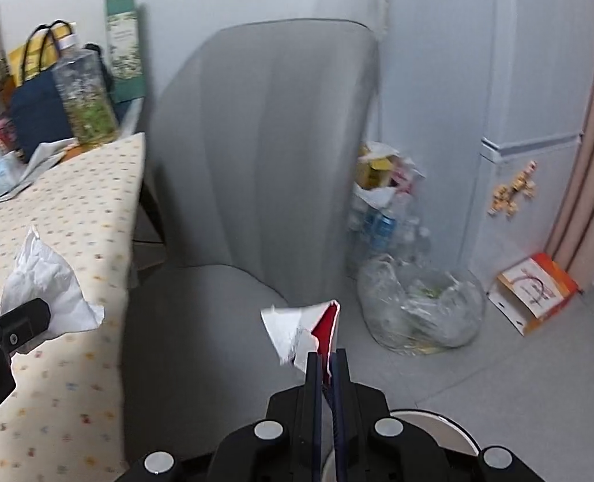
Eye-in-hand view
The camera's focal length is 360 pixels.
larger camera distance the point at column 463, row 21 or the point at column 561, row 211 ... the point at column 561, row 211
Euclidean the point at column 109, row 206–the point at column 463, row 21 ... 31.8in
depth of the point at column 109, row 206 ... 15.8in
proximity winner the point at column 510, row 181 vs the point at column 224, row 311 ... the point at column 224, row 311
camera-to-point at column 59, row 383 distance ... 8.2in
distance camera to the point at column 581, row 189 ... 34.6in
